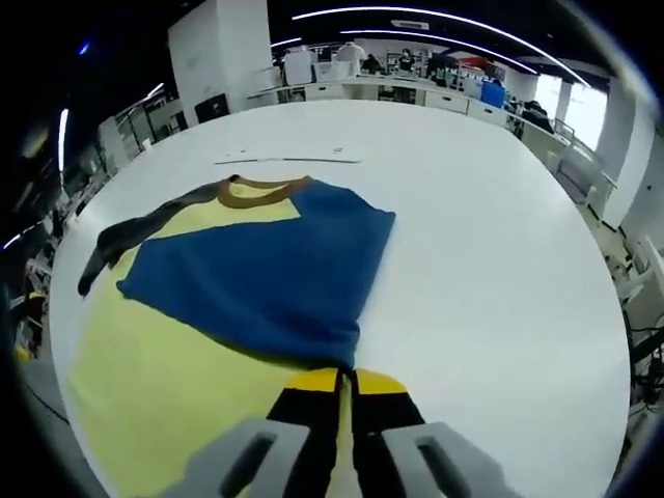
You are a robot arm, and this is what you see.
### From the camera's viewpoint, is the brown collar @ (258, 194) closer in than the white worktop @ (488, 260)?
no

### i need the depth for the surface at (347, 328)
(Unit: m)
0.128 m

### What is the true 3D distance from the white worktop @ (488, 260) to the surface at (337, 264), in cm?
13.9 cm

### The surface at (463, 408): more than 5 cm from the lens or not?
yes

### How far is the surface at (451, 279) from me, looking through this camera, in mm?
162 mm

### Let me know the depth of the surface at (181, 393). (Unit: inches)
4.2 in

